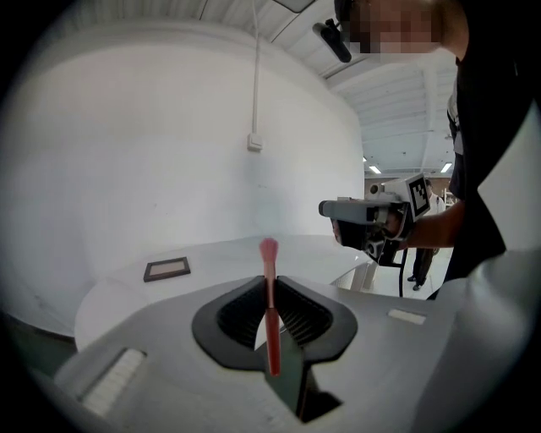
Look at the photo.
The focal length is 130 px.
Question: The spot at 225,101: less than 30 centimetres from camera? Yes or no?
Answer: no

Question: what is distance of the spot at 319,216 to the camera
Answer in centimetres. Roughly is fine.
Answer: 117 centimetres

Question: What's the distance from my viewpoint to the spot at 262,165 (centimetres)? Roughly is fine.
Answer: 79 centimetres

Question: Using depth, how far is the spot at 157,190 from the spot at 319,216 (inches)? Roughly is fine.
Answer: 48 inches

